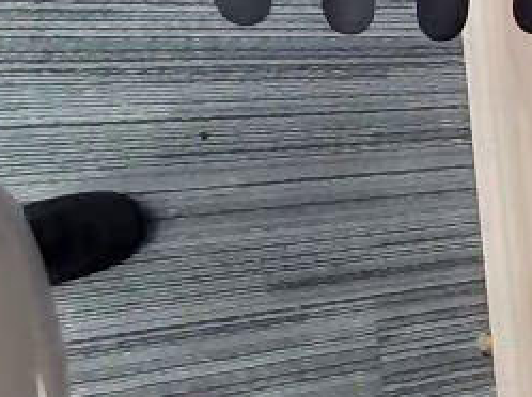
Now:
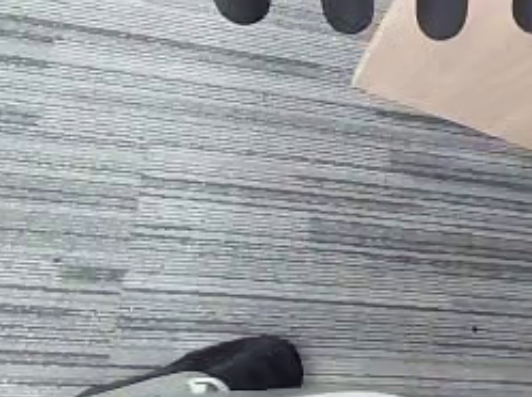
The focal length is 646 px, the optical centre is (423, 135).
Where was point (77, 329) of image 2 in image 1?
out of view
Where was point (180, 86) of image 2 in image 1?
out of view
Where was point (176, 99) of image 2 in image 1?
out of view
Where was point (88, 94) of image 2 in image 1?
out of view
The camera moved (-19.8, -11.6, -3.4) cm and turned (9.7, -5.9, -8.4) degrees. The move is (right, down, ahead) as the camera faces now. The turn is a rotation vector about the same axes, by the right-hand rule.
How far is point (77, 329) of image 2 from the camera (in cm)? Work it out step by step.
Same point in image 1: out of view, so can't triangulate
Depth ≈ 54.9 cm
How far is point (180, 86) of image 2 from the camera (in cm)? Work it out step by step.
Same point in image 1: out of view, so can't triangulate
Depth ≈ 62.2 cm
